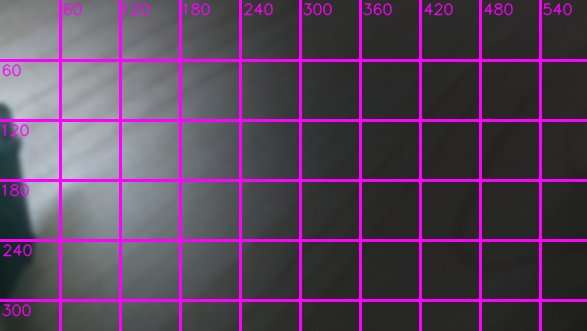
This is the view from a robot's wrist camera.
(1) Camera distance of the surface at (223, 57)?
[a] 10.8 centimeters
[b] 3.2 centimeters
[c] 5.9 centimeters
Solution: [a]
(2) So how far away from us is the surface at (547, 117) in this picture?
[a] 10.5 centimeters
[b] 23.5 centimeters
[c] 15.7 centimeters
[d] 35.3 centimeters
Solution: [a]
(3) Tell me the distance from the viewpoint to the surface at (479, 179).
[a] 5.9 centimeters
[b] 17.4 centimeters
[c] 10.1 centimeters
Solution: [c]
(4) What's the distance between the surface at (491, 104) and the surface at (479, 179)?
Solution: 1.3 centimeters
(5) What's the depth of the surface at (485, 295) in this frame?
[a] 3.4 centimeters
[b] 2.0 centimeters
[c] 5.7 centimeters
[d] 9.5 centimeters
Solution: [d]
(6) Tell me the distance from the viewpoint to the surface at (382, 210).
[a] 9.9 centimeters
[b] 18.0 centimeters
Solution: [a]
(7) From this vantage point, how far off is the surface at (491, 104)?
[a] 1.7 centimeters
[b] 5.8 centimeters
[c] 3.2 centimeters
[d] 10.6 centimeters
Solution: [d]
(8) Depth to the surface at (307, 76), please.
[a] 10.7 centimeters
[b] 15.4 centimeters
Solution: [a]
